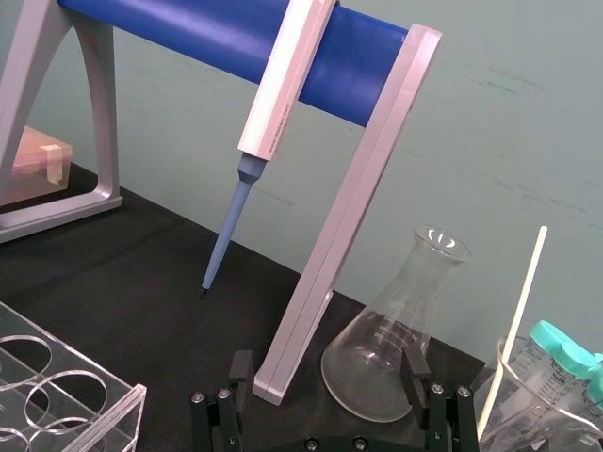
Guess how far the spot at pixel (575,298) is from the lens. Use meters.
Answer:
About 0.597 meters from the camera.
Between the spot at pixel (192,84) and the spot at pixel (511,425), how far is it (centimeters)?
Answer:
My estimate is 70.9 centimeters.
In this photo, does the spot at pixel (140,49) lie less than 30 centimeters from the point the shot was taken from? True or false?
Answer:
false
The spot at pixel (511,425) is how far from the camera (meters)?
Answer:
0.262 meters from the camera.
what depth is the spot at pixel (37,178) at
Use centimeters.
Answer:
I'd say 39.8 centimeters.
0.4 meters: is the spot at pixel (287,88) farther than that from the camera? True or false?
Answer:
false
